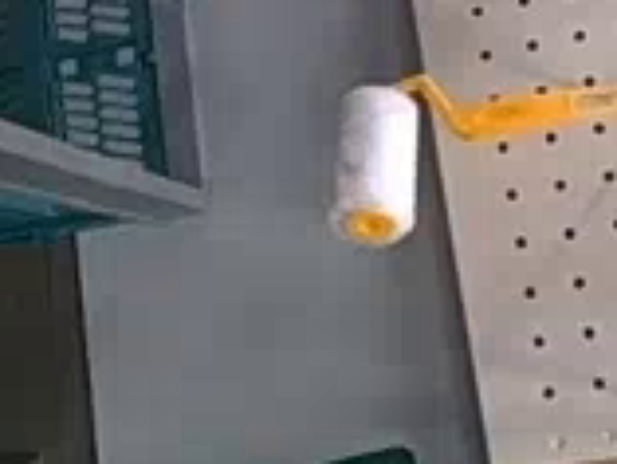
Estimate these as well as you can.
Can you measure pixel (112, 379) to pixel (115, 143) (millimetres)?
207 mm

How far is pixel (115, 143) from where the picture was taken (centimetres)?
45.6 cm

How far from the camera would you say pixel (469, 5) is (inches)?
20.0 in

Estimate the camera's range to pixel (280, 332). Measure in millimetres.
568 mm

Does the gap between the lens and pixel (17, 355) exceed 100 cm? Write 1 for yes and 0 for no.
0

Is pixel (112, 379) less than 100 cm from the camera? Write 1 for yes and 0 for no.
1

